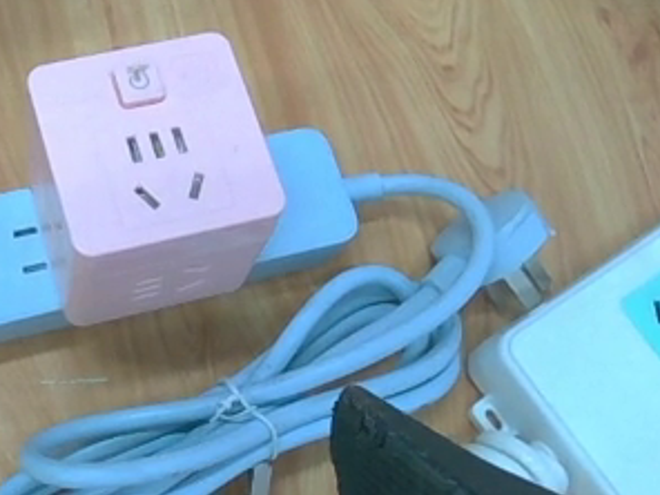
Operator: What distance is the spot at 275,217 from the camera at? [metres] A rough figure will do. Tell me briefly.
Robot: Somewhere near 0.26 metres.
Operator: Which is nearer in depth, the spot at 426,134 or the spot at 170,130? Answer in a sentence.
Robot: It looks like the spot at 170,130 is nearer.
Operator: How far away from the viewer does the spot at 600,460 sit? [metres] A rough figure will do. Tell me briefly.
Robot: Looks like 0.32 metres.
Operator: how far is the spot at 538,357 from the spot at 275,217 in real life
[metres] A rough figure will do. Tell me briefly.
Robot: About 0.11 metres.
